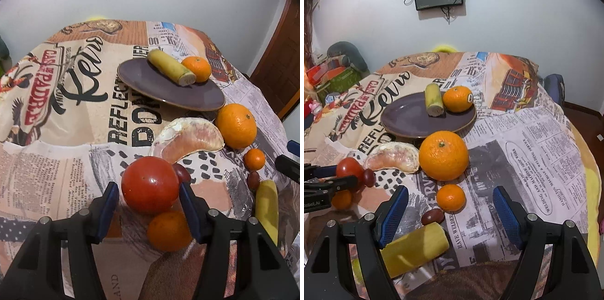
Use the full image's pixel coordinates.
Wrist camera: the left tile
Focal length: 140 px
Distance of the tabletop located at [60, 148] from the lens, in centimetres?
14.4
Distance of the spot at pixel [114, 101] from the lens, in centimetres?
18.6
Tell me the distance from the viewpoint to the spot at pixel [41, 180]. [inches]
4.4
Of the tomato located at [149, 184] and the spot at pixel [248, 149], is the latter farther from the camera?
Yes.
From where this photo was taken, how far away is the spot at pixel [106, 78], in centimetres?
21.6
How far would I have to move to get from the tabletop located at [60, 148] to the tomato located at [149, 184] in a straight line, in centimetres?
11.7
